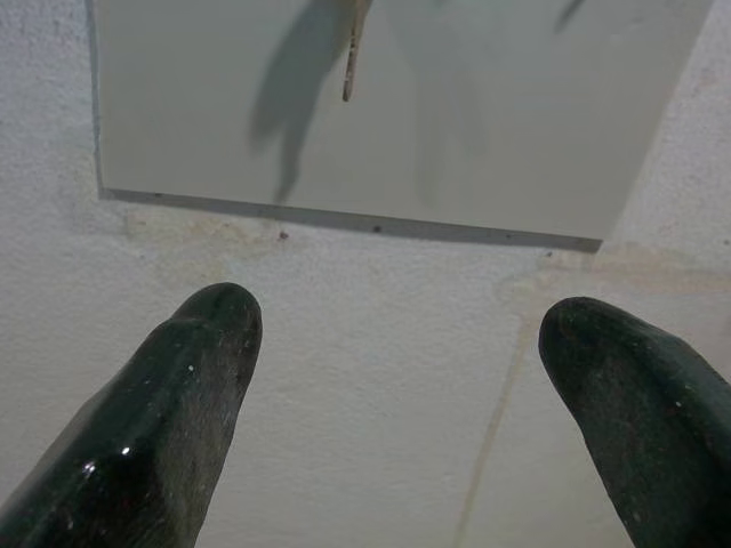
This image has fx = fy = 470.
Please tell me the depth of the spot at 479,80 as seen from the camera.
0.23 m or so.

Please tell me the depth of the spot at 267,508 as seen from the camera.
0.35 m or so.

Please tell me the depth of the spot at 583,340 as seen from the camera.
0.09 m or so.

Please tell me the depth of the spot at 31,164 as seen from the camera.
0.21 m or so.

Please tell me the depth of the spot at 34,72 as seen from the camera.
0.20 m or so.

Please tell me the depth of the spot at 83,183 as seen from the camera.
0.22 m or so.

